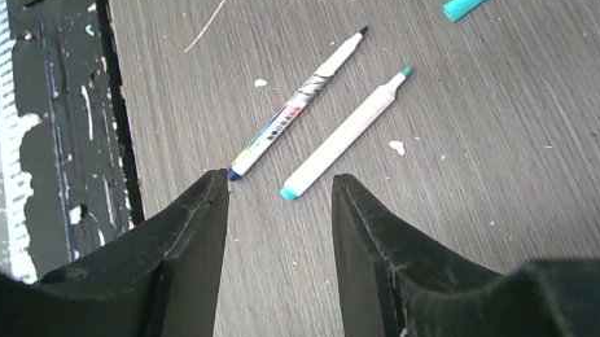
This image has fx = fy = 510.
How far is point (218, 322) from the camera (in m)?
0.332
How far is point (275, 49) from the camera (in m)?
0.357
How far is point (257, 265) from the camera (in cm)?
32.9
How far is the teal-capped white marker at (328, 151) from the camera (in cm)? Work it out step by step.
Real span ≈ 11.2 cm
Edges: (283, 197), (412, 68)
Apparent span = √((412 - 283)² + (197 - 68)²) = 182 px
Depth = focal length · real span / apparent span = 510 · 11.2 / 182 = 31.4 cm
